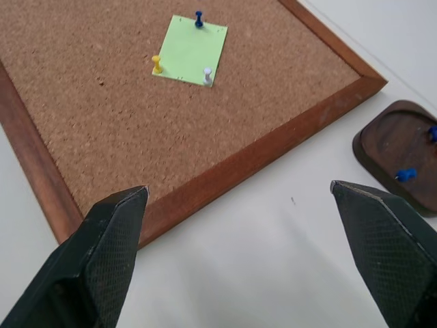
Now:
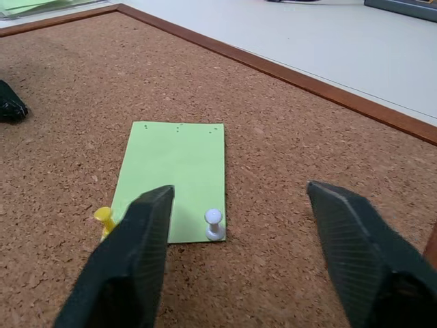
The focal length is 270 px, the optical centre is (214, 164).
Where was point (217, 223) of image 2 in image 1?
[209, 74]
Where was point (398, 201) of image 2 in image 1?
[307, 89]
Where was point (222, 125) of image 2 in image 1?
[226, 27]
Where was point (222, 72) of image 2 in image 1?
out of view
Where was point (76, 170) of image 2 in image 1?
[138, 35]
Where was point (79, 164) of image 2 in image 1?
[139, 31]
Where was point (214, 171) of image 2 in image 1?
[214, 52]
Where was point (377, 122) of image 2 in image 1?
[325, 45]
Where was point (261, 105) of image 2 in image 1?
[256, 17]
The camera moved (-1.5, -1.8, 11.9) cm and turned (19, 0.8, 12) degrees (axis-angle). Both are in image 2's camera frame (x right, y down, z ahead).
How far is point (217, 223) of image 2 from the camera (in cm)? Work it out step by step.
In image 1: (209, 74)
Lens distortion: small
Corrected for the turn = (209, 74) rotated by (-19, -0.8, -12) degrees = (197, 169)
Parallax in y = 169 - 223 = -54 px
Pixels from centre = 169 - 164 = 5 px
Depth = (focal length · move down - pixels from centre · move ahead) / parallax = (270 · (-1.8) - 5 · 11.9) / (-54) = (-486 - 59.5) / (-54) = -545.5 / (-54) = 10.1 cm
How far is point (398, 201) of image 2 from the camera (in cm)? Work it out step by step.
In image 1: (307, 89)
Lens distortion: small
Corrected for the turn = (307, 89) rotated by (-19, -0.8, -12) degrees = (291, 164)
Parallax in x = 291 - 398 = -107 px
Pixels from centre = 291 - 214 = 77 px
Depth = (focal length · move right - pixels from centre · move ahead) / parallax = (270 · (-1.5) - 77 · 11.9) / (-107) = (-405 - 916.3) / (-107) = -1321.3 / (-107) = 12.3 cm
